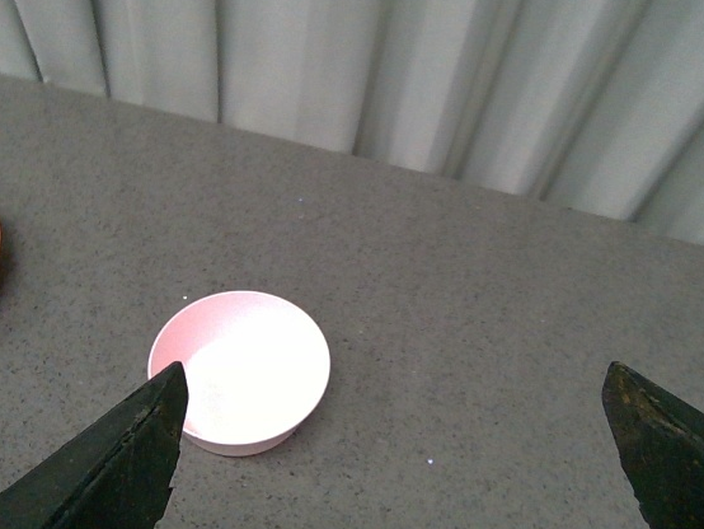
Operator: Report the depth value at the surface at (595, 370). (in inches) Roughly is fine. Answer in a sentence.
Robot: Relative to the camera, the surface at (595, 370) sits at a depth of 18 inches.
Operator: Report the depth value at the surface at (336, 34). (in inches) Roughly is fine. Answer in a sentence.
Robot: Relative to the camera, the surface at (336, 34) sits at a depth of 21 inches.
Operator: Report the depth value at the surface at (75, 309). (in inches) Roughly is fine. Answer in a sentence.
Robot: Relative to the camera, the surface at (75, 309) sits at a depth of 16 inches.
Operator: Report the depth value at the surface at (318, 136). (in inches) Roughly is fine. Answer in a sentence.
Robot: Relative to the camera, the surface at (318, 136) sits at a depth of 25 inches.
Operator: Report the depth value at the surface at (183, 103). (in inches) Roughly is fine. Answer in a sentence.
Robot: Relative to the camera, the surface at (183, 103) sits at a depth of 25 inches.
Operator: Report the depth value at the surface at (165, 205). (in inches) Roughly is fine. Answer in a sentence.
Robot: Relative to the camera, the surface at (165, 205) sits at a depth of 20 inches.
